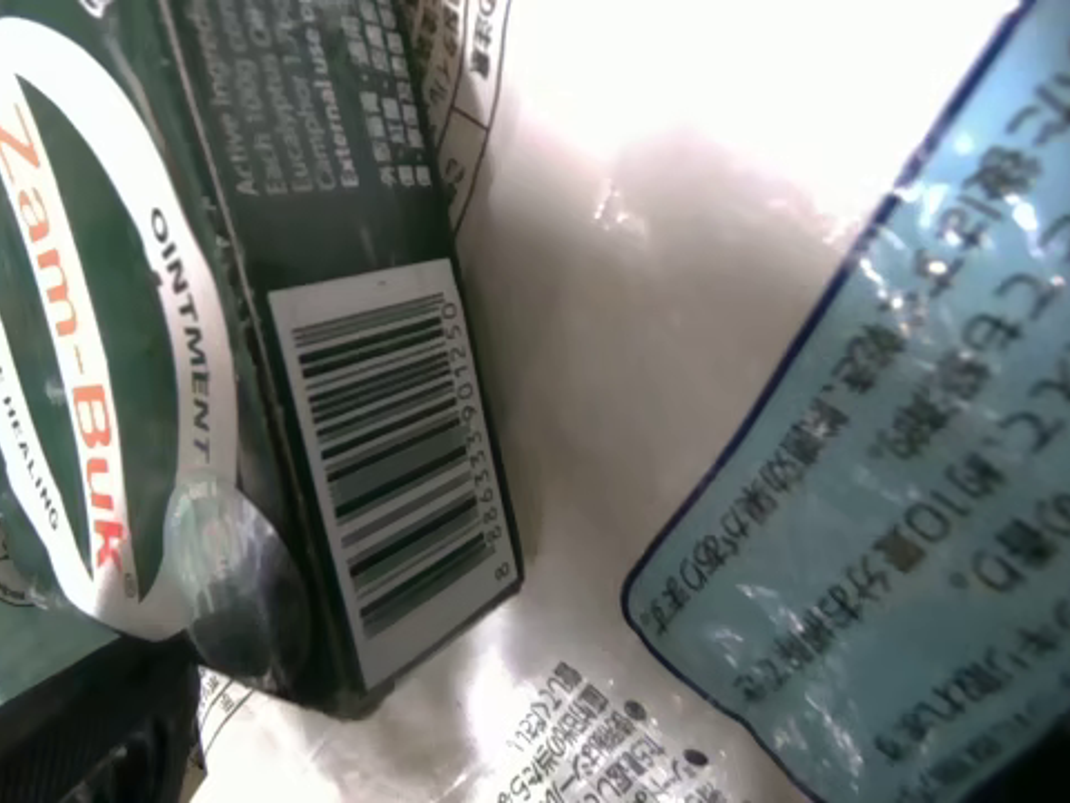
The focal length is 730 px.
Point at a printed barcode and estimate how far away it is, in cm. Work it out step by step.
Position in the image: (371, 326)
Edges: (359, 277), (445, 635)
Apparent size = sqrt((445 - 359)**2 + (635 - 277)**2) = 368 px
True size ~ 3.0 cm
Distance = focal length * true size / apparent size = 730 * 3.0 / 368 = 6.0 cm
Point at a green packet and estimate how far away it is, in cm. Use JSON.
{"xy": [172, 192], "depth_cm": 5.0}
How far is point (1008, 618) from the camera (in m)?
0.045
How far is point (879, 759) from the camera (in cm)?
5.2
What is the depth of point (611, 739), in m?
0.065
